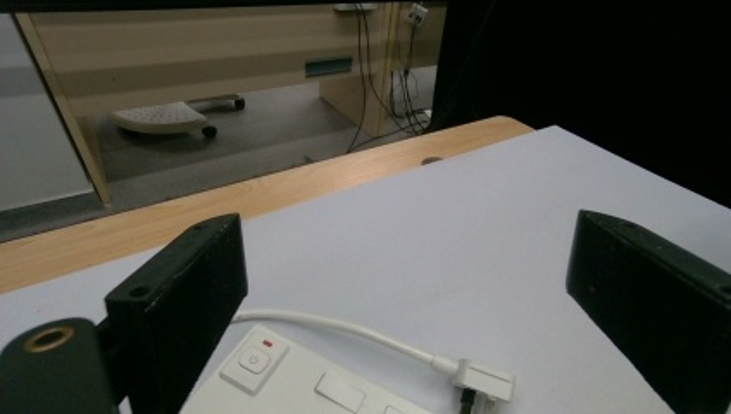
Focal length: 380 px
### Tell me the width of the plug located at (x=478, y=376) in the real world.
approximately 17 millimetres

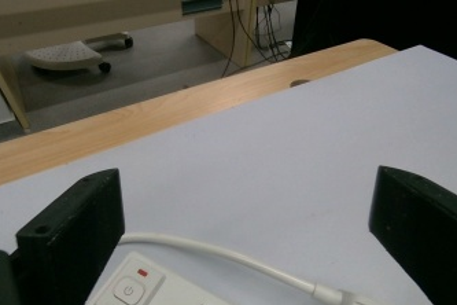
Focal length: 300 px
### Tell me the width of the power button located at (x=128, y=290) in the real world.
approximately 18 millimetres

